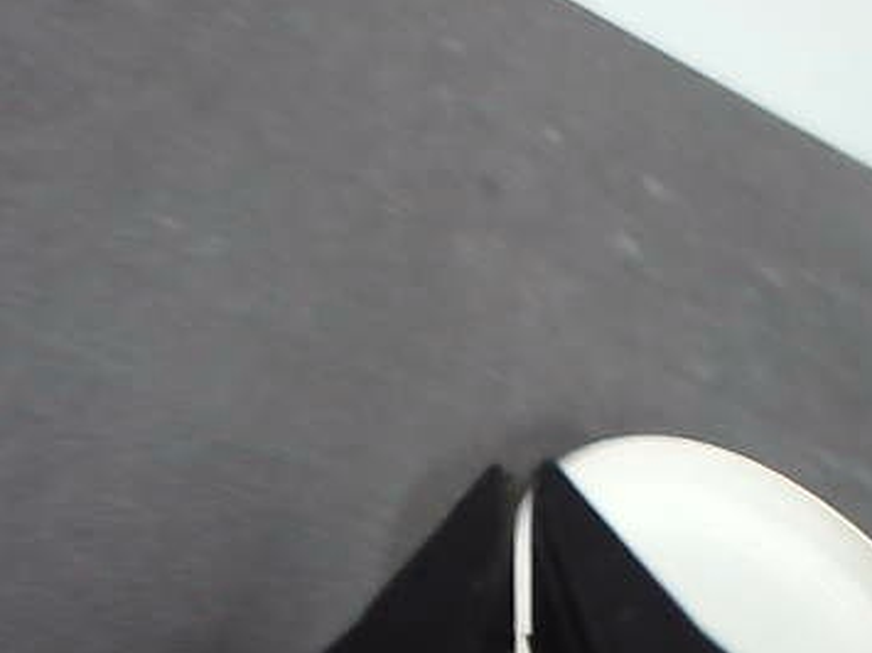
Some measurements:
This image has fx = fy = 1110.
Relative to the end effector, the white plate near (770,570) falls on the right.
For the fingertips to be even with the white plate, the arm must advance 23 centimeters.
